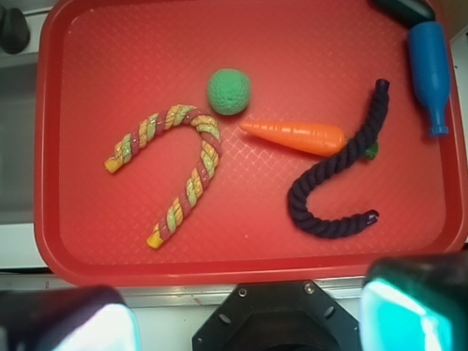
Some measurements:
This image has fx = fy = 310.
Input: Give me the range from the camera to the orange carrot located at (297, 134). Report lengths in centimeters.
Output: The depth is 26.9 cm.
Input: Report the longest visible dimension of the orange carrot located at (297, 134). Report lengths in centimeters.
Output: About 8.1 cm.
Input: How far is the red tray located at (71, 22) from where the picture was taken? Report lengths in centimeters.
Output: 29.1 cm from the camera.
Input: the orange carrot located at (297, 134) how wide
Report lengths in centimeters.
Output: About 2.3 cm.
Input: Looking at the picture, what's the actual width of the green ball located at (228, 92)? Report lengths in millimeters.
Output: That'd be about 39 mm.
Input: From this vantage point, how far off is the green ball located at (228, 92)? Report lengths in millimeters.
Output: 268 mm or so.
